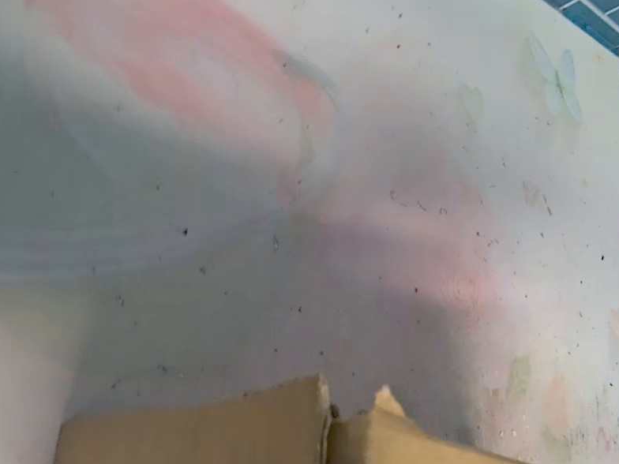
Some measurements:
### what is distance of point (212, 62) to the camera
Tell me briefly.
It's about 11.8 inches away.

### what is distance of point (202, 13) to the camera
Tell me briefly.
It's about 11.9 inches away.

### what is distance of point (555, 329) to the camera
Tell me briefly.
It's about 18.9 inches away.

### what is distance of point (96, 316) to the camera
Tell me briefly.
It's about 9.1 inches away.

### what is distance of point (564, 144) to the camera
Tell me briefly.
It's about 22.5 inches away.

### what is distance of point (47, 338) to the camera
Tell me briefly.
It's about 8.5 inches away.

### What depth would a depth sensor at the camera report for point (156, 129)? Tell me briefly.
Looks like 10.6 inches.

